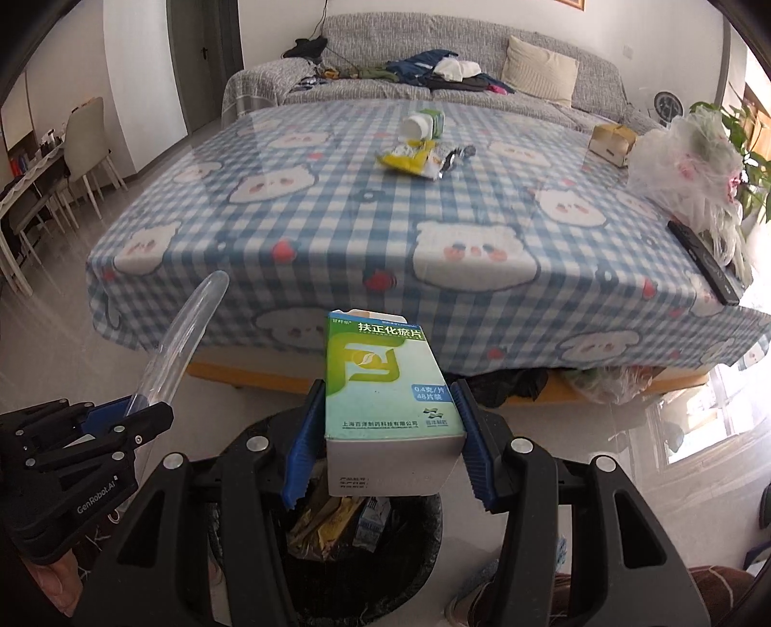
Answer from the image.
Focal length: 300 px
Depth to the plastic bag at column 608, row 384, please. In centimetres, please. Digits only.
38.6
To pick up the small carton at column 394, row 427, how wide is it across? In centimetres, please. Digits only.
4.5
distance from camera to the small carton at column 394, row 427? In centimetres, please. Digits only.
9.0
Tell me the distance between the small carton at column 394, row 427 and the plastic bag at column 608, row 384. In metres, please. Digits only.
0.469
